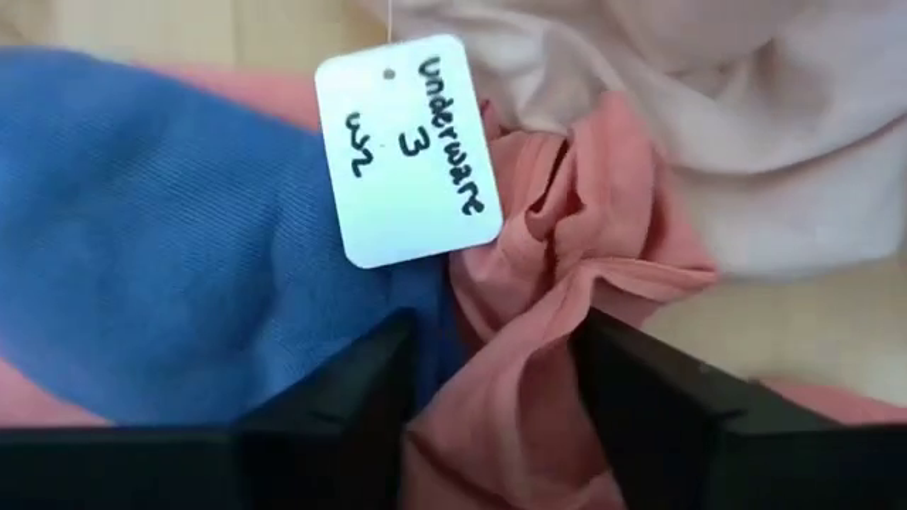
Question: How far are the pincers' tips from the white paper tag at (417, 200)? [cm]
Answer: around 3.7 centimeters

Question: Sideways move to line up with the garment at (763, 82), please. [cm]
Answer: right by 7.0 centimeters

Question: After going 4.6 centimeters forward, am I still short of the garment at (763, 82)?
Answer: no

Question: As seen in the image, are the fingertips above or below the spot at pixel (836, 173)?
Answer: below

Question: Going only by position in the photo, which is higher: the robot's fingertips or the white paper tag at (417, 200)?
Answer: the white paper tag at (417, 200)

